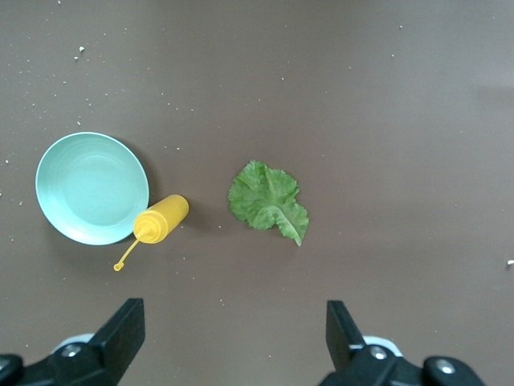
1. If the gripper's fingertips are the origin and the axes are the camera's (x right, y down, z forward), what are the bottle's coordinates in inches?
(-5.0, -0.9, 9.9)
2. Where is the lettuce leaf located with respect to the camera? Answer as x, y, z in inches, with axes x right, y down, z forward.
(0.3, -0.1, 21.6)
